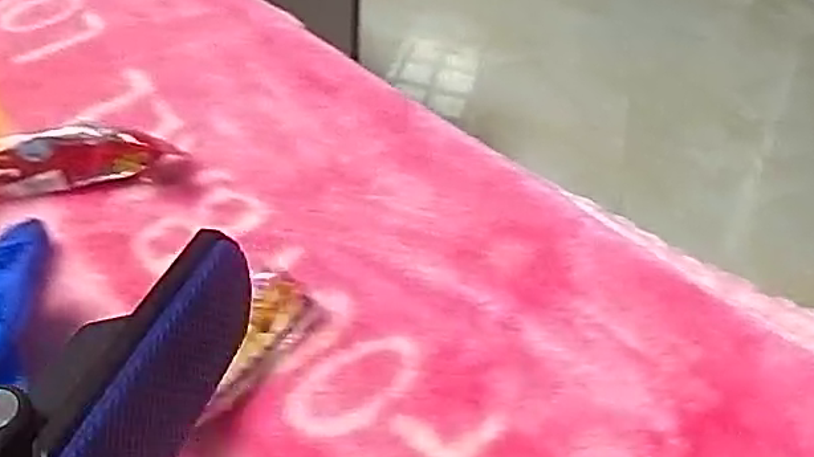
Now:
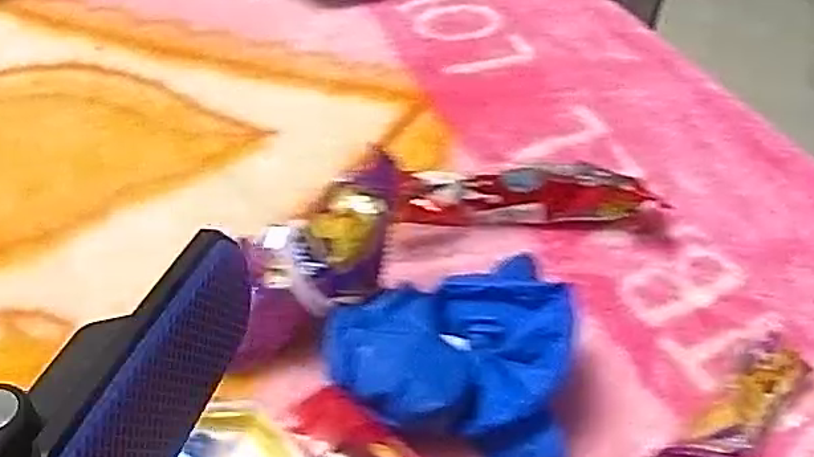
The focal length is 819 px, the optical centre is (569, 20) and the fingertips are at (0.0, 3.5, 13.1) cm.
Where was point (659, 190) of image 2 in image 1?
[187, 138]
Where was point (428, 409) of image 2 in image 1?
out of view
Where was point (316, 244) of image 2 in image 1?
out of view
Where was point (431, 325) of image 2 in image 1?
out of view
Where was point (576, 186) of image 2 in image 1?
[83, 147]
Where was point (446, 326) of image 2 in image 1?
out of view
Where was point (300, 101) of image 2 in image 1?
out of view
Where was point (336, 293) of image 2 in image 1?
out of view
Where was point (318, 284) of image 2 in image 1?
out of view
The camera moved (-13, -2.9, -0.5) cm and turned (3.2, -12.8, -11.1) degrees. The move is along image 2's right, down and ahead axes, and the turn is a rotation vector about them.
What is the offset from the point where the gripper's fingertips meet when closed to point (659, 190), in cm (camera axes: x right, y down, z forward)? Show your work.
Match in image 1: (187, 138)
Lens distortion: too large to triangulate
Estimated depth ≈ 34.4 cm
Right of the camera ≈ 3.8 cm
Down from the camera ≈ 7.3 cm
Offset = (right, down, depth) − fingertips = (3.8, 7.3, 34.4) − (0.0, 3.5, 13.1) = (3.8, 3.8, 21.3) cm
Is that point where the fingertips would close? no
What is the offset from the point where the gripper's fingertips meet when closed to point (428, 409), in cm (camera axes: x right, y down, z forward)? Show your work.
Match in image 1: out of view, so can't triangulate
Estimated depth ≈ 19.8 cm
Right of the camera ≈ -3.8 cm
Down from the camera ≈ 10.4 cm
Offset = (right, down, depth) − fingertips = (-3.8, 10.4, 19.8) − (0.0, 3.5, 13.1) = (-3.8, 6.9, 6.7) cm
Is that point where the fingertips would close? no
